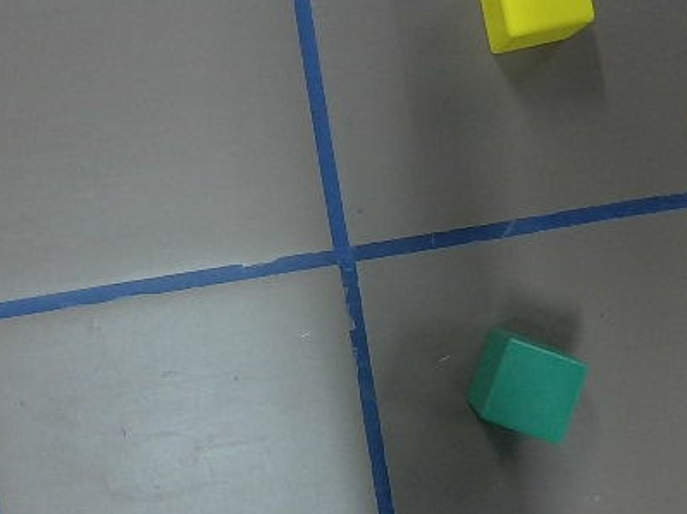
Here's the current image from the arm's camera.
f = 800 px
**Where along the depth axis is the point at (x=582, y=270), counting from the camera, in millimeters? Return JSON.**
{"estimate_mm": 495}

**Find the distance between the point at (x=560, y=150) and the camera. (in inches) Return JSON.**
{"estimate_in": 19.3}

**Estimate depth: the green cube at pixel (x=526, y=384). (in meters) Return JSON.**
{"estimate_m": 0.444}

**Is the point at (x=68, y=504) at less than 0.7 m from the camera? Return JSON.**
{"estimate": true}

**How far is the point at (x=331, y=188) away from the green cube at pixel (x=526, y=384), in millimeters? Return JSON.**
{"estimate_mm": 163}

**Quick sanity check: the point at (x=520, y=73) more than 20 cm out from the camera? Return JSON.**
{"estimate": true}

